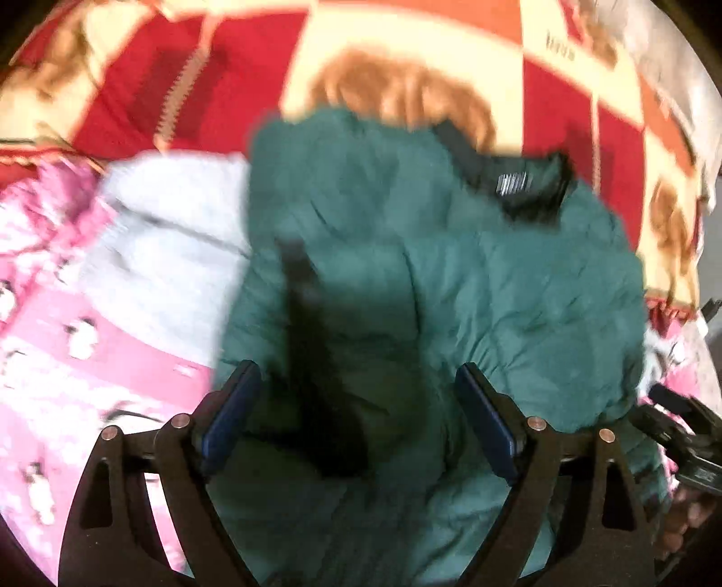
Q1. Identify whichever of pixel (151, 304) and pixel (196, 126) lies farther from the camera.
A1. Pixel (196, 126) lies farther out.

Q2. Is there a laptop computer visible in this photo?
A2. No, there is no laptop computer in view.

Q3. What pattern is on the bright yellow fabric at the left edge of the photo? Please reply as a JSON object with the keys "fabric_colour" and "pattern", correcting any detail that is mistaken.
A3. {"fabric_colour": "pink, not yellow", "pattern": "penguins"}

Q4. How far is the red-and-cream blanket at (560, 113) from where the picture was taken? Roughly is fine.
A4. It's about 22 centimeters away.

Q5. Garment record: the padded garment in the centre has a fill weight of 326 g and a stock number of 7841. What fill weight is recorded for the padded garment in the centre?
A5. The recorded fill weight of the padded garment is 326 g.

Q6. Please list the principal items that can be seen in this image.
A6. Green puffer jacket, checked blanket, penguin-print fabric, light grey fabric, black grippers

